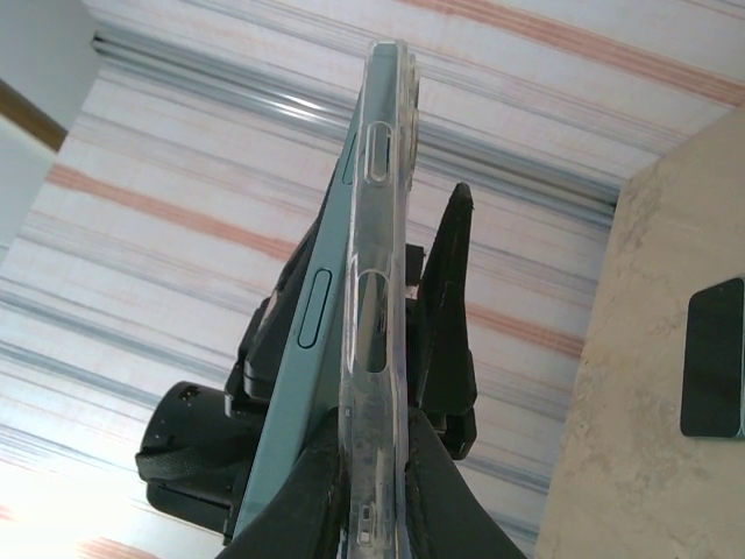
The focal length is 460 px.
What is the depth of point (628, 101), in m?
0.57
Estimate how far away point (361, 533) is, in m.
0.07
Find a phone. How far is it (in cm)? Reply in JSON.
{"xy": [712, 363], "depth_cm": 41.8}
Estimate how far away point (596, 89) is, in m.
0.57
